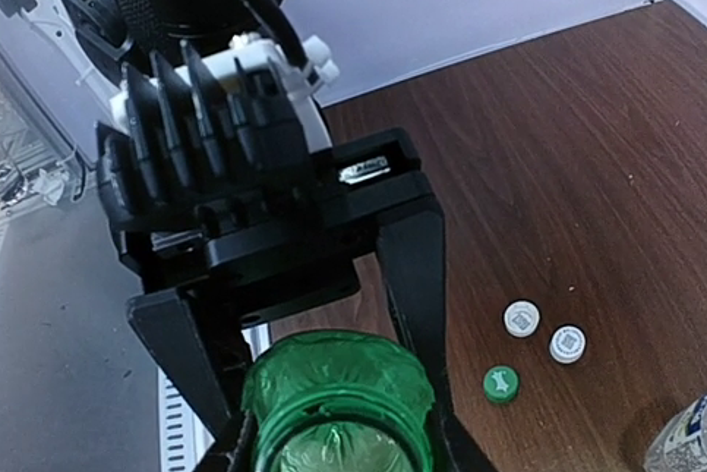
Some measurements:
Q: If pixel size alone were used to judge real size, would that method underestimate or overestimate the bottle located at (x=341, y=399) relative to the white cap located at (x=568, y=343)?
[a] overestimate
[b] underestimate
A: a
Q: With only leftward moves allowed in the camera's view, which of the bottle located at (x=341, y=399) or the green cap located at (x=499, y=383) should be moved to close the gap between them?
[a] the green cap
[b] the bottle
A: a
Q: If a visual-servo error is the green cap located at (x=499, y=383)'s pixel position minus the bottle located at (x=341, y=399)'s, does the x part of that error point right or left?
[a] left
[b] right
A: b
